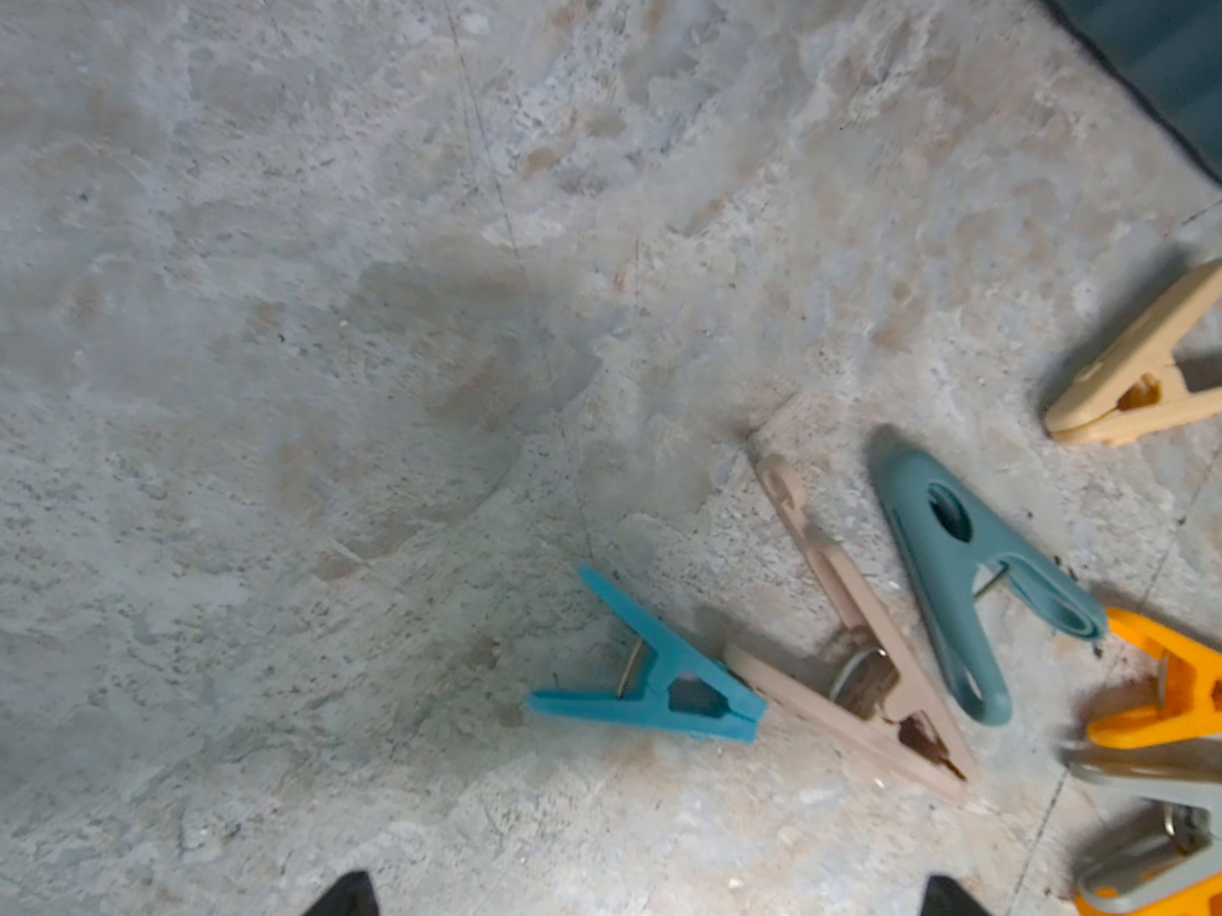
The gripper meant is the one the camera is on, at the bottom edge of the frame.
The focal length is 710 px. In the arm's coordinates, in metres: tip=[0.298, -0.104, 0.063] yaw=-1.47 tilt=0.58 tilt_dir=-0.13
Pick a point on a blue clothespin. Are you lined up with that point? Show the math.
Blue clothespin: at (678, 694)
Spot straight below the gripper: (609, 773)
Gap right in the picture ≈ 0.015 m
Gap up in the picture ≈ 0.015 m
Picture right, in the arm's axes = (cos(yaw), sin(yaw)) = (cos(-1.47), sin(-1.47)) = (0.101, -0.995)
Picture up, in the arm's axes = (-sin(yaw), cos(yaw)) = (0.995, 0.101)
Move = gap right × picture right + gap up × picture up = 0.015 × (0.101, -0.995) + 0.015 × (0.995, 0.101) = (0.016, -0.013) m
Goal = tip + move = (0.298, -0.104) + (0.016, -0.013) = (0.314, -0.117) m
Distance to move = √(0.016² + (-0.013)²) = 0.021 m
Lined up (within 0.02 m)? 0.021 ≥ 0.02, so no
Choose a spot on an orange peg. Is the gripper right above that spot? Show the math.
Orange peg: at (1216, 694)
Spot straight below the gripper: (609, 773)
Gap right in the picture ≈ 0.149 m
Gap up in the picture ≈ 0.011 m
Picture right, in the arm's axes = (cos(yaw), sin(yaw)) = (cos(-1.47), sin(-1.47)) = (0.101, -0.995)
Picture up, in the arm's axes = (-sin(yaw), cos(yaw)) = (0.995, 0.101)
Move = gap right × picture right + gap up × picture up = 0.149 × (0.101, -0.995) + 0.011 × (0.995, 0.101) = (0.026, -0.147) m
Goal = tip + move = (0.298, -0.104) + (0.026, -0.147) = (0.324, -0.251) m
Distance to move = √(0.026² + (-0.147)²) = 0.149 m
Lined up (within 0.02 m)? 0.149 ≥ 0.02, so no
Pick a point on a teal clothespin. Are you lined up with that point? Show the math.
Teal clothespin: at (957, 541)
Spot straight below the gripper: (609, 773)
Gap right in the picture ≈ 0.072 m
Gap up in the picture ≈ 0.045 m
Picture right, in the arm's axes = (cos(yaw), sin(yaw)) = (cos(-1.47), sin(-1.47)) = (0.101, -0.995)
Picture up, in the arm's axes = (-sin(yaw), cos(yaw)) = (0.995, 0.101)
Move = gap right × picture right + gap up × picture up = 0.072 × (0.101, -0.995) + 0.045 × (0.995, 0.101) = (0.052, -0.067) m
Goal = tip + move = (0.298, -0.104) + (0.052, -0.067) = (0.350, -0.171) m
Distance to move = √(0.052² + (-0.067)²) = 0.085 m
Lined up (within 0.02 m)? 0.085 ≥ 0.02, so no
